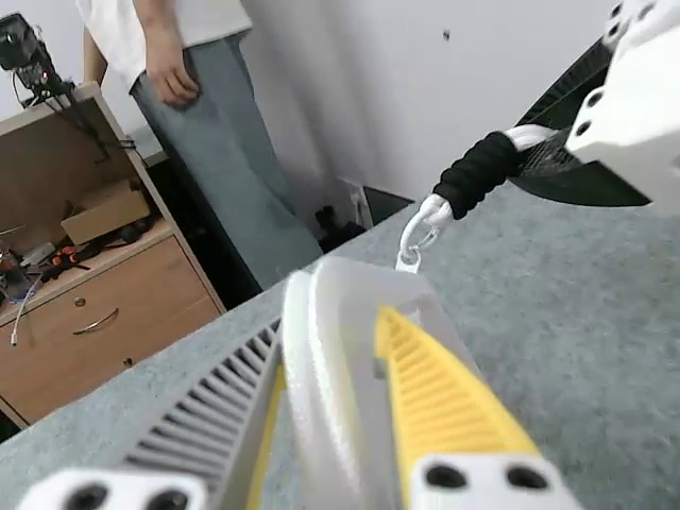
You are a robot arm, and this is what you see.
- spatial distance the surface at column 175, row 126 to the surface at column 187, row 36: 177 mm
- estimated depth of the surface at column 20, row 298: 1103 mm
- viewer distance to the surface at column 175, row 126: 1002 mm
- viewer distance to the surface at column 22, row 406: 1116 mm
